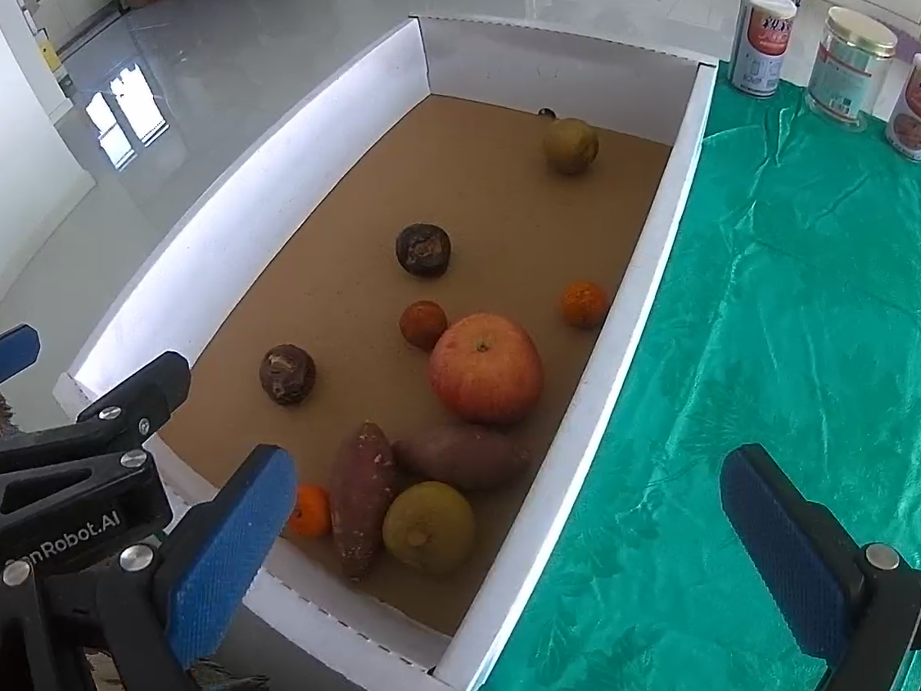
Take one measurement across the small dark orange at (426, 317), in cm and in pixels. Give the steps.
Actual size ≈ 3.4 cm
Endpoints: (408, 344), (437, 303)
Size in the image = √((437 - 408)² + (344 - 303)²) = 50 px
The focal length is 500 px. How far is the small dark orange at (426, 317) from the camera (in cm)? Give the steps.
Distance = focal length × actual size / size in the image = 500 × 3.4 / 50 = 34.0 cm
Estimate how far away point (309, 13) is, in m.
2.142
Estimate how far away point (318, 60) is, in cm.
179.1
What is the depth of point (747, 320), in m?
0.339
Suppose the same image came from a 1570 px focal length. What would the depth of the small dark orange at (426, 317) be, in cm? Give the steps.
Distance = focal length × actual size / size in the image = 1570 × 3.4 / 50 = 106.8 cm
